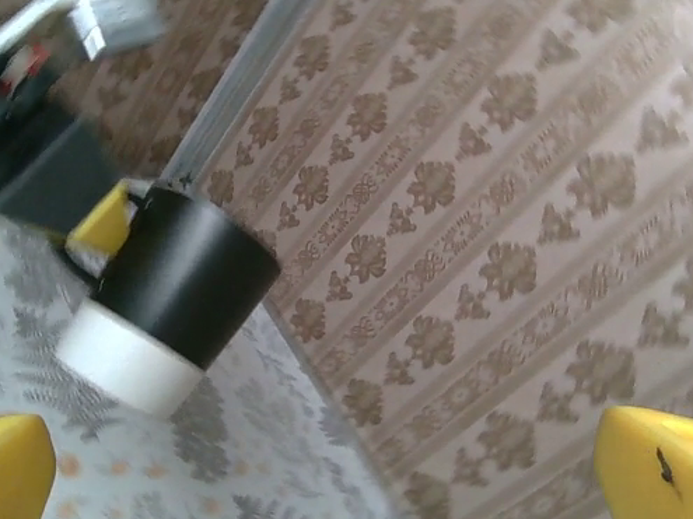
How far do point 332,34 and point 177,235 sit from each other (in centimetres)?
60.3

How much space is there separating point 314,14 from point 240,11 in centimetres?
11.0

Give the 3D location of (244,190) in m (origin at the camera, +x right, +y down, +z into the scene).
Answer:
(-0.167, -0.112, 0.881)

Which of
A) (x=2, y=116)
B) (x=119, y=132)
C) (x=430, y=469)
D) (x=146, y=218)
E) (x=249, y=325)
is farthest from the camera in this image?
(x=119, y=132)

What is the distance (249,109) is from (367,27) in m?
0.241

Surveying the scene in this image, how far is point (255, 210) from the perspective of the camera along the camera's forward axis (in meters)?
0.867

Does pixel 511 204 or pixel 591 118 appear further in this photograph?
pixel 511 204

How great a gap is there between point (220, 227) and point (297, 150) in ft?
1.864

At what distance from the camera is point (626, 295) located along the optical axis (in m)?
0.570

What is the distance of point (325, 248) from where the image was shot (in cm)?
78.9

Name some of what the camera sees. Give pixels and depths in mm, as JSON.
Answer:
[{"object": "mug", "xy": [181, 279], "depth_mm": 263}]

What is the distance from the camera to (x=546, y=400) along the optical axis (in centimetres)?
61.6

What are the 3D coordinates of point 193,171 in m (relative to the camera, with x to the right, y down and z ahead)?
(-0.266, -0.154, 0.933)

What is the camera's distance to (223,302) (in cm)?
27.6

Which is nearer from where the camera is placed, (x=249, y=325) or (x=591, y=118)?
(x=591, y=118)

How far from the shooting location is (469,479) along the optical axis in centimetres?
66.8

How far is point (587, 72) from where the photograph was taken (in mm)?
584

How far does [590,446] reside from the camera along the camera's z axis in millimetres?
592
